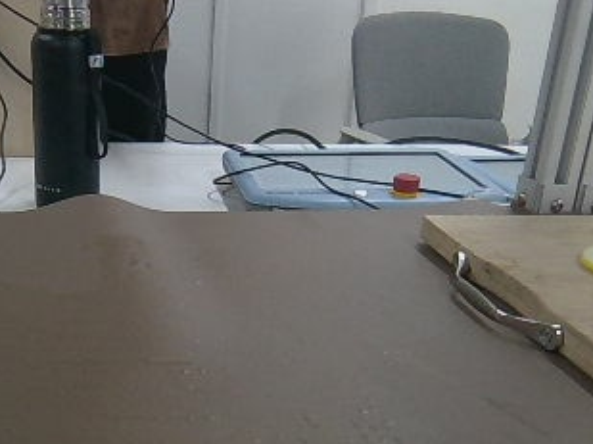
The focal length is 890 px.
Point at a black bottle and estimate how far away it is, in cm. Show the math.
Pixel: (70, 133)
Opposite edges: (32, 96), (97, 94)
Apparent size = √((97 - 32)² + (96 - 94)²) = 65 px
Physical size ≈ 6.8 cm
Distance = focal length · physical size / apparent size = 890 · 6.8 / 65 = 93.1 cm
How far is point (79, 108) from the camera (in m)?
0.93
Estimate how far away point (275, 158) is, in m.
1.13
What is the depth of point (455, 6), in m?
2.56
